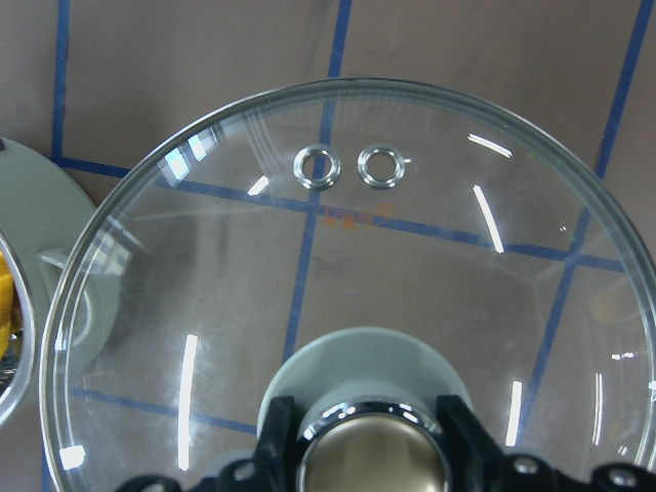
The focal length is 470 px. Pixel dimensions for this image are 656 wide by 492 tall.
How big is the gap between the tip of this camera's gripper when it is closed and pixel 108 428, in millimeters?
116

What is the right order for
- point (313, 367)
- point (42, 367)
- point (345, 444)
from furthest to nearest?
point (42, 367) > point (313, 367) > point (345, 444)

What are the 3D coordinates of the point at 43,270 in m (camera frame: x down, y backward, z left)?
(0.020, -0.349, 0.214)

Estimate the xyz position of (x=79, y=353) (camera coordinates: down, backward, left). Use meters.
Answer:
(0.044, -0.190, 0.102)

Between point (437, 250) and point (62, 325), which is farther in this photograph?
point (437, 250)

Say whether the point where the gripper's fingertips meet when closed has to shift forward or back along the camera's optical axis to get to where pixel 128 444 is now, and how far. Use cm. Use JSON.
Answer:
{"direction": "forward", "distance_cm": 4.7}

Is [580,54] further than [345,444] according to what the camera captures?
Yes

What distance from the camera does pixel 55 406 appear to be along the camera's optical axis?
183 mm

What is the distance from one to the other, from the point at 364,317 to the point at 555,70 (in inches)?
10.31

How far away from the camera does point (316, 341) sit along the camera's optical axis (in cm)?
15.2

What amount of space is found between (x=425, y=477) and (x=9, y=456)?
0.586m

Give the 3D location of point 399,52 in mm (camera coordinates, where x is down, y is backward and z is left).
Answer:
(-159, -396, -54)

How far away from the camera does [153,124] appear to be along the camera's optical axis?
427 mm

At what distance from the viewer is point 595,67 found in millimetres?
386

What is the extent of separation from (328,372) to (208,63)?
34.7cm

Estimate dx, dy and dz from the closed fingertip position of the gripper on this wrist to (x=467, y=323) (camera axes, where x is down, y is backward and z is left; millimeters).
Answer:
(7, -233, -100)

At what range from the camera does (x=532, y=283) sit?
1.299 ft

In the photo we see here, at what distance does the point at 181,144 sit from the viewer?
7.25 inches

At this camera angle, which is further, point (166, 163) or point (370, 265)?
point (370, 265)

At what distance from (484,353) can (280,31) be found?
32.0 centimetres

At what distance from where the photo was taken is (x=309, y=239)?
409 millimetres

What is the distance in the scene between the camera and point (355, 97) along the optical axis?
183mm

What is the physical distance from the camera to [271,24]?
0.399 m

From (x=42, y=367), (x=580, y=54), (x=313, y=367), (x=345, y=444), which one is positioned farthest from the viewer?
(x=580, y=54)

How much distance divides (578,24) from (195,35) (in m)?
0.318

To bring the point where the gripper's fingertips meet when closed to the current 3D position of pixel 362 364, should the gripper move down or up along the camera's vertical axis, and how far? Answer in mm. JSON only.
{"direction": "up", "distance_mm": 23}

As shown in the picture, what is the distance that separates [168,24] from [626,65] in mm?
384
